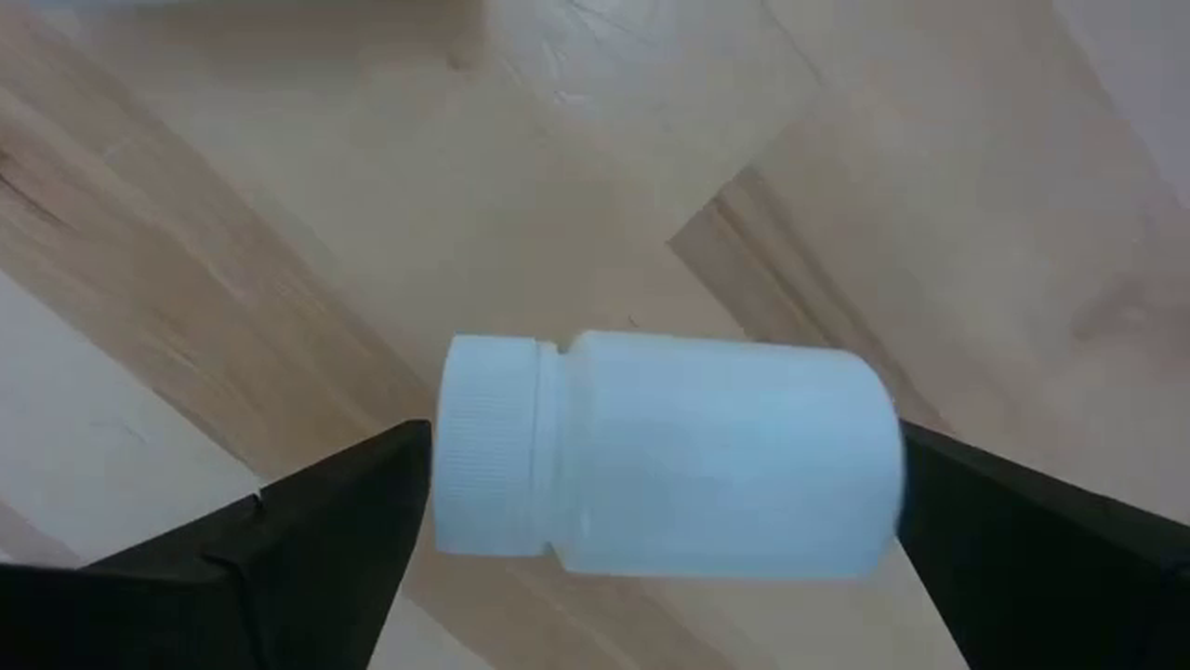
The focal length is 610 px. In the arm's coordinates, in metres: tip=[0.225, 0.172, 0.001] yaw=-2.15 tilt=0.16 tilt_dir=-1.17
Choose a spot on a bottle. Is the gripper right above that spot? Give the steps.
Bottle: at (670, 456)
Going straight down, the gripper lands at: (656, 441)
Error right in the image ≈ -0.002 m
Error up in the image ≈ 0.006 m, after correcting for the viewing angle (in raw pixels, the point is below the landing spot)
Image right, in the arm's axes = (cos(yaw), sin(yaw)) = (cos(-2.15), sin(-2.15)) = (-0.547, -0.837)
Image up, in the arm's axes = (-sin(yaw), cos(yaw)) = (0.837, -0.547)
Move = error right × image right + error up × image up = -0.002 × (-0.547, -0.837) + 0.006 × (0.837, -0.547) = (0.006, -0.002) m
New position = tip + move = (0.225, 0.172) + (0.006, -0.002) = (0.231, 0.170) m
Distance to move = √(0.006² + (-0.002)²) = 0.006 m
Lined up (within 0.02 m)? 0.006 < 0.02, so yes
